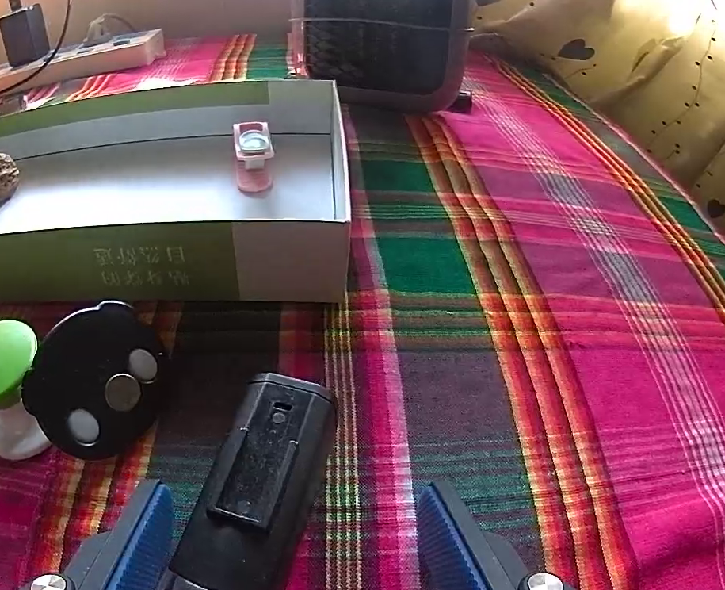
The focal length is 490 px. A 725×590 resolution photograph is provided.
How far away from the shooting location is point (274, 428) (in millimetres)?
114

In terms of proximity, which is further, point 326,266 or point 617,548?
point 326,266

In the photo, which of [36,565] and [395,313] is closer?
[36,565]

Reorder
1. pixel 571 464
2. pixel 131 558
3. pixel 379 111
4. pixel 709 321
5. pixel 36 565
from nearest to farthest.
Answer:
pixel 131 558, pixel 36 565, pixel 571 464, pixel 709 321, pixel 379 111

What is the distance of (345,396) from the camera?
0.148 m

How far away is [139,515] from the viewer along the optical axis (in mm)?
84

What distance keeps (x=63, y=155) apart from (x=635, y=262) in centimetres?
33.1

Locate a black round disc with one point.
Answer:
(104, 381)

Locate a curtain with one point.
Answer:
[691,32]

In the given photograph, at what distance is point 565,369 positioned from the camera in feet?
0.542

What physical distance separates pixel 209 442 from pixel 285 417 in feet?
0.099

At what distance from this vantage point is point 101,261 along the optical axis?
152 millimetres

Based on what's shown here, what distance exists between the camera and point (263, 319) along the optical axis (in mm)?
168

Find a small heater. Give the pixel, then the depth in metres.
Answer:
[382, 24], 0.278 metres

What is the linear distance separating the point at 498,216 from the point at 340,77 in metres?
0.151

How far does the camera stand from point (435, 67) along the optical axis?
0.951ft

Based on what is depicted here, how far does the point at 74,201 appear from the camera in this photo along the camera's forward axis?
21.7cm

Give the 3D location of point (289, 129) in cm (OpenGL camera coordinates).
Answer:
(-4.0, 9.7, -27.1)

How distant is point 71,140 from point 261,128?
0.421 feet

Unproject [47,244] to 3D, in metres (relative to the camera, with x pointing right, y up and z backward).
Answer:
(-0.107, 0.021, -0.143)
